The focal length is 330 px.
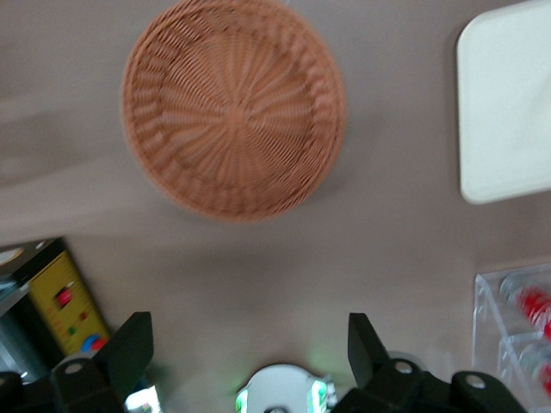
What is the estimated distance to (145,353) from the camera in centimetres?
14.2

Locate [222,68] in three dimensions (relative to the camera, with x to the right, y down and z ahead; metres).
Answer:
(-0.075, -0.193, 0.451)

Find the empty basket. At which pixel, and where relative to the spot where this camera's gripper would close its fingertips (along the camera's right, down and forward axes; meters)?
[232, 107], offset (-0.052, -0.198, 0.308)

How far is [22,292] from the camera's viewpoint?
1.561ft

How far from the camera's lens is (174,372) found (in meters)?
0.70

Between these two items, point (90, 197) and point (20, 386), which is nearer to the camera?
point (20, 386)

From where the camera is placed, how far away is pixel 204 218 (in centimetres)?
55.6

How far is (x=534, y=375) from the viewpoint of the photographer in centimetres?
54.2

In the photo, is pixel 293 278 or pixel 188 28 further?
pixel 293 278

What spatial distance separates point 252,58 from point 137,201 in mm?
291

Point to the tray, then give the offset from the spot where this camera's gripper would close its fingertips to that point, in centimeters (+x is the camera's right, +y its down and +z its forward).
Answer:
(507, 111), offset (34.4, -19.7, 31.6)

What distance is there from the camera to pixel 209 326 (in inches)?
25.64

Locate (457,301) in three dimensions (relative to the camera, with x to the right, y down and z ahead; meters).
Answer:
(0.336, 0.169, 0.620)

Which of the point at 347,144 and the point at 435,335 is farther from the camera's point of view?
the point at 435,335

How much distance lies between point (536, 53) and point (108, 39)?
0.58 metres

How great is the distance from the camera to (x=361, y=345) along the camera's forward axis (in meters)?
0.12

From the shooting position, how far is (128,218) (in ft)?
1.83

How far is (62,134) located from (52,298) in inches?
10.12

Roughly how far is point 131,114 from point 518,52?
52.5 centimetres
